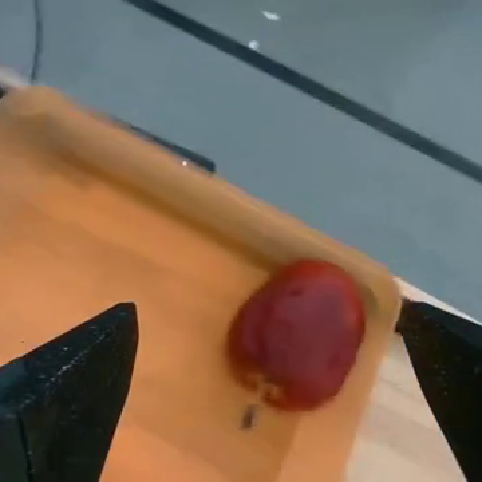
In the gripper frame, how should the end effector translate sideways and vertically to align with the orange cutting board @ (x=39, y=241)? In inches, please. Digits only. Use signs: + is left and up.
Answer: [5.6, -1.7]
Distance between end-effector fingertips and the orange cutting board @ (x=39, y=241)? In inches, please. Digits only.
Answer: 9.1
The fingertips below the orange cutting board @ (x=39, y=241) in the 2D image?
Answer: yes
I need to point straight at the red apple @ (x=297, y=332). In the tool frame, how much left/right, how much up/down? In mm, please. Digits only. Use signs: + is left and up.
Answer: [-24, -74]
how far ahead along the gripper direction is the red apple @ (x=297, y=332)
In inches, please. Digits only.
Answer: 4.3
